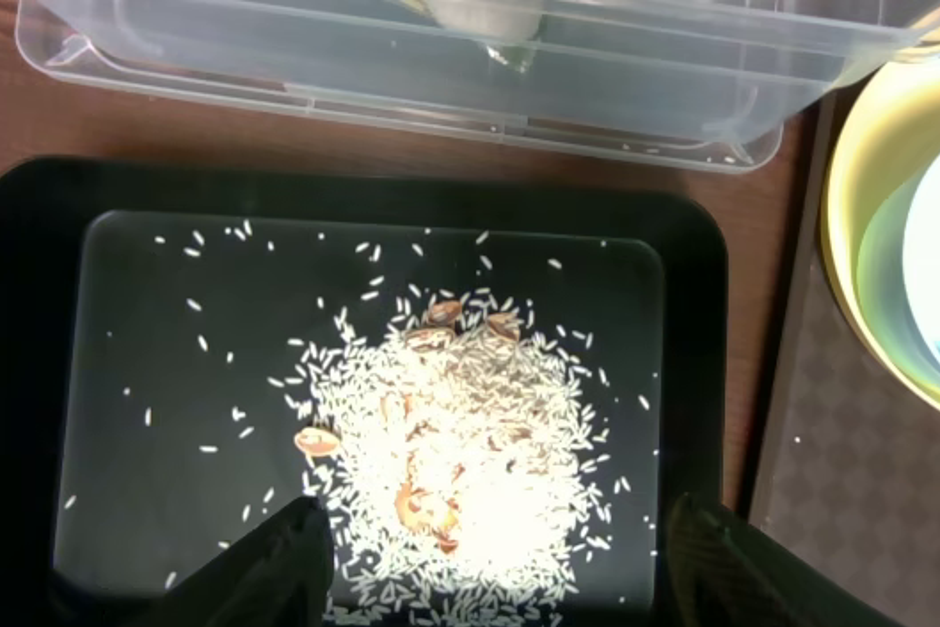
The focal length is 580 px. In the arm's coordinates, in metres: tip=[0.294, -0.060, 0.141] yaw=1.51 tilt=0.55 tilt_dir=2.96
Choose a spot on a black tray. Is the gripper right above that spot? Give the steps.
Black tray: at (41, 205)
Spot straight below the gripper: (467, 434)
Error right in the image ≈ -0.164 m
Error up in the image ≈ 0.088 m
Image right, in the arm's axes = (cos(yaw), sin(yaw)) = (cos(1.51), sin(1.51)) = (0.061, 0.998)
Image up, in the arm's axes = (-sin(yaw), cos(yaw)) = (-0.998, 0.061)
Move = error right × image right + error up × image up = -0.164 × (0.061, 0.998) + 0.088 × (-0.998, 0.061) = (-0.098, -0.158) m
New position = tip + move = (0.294, -0.060) + (-0.098, -0.158) = (0.196, -0.218) m
Distance to move = √((-0.098)² + (-0.158)²) = 0.186 m
Lined up (within 0.02 m)? 0.186 ≥ 0.02, so no
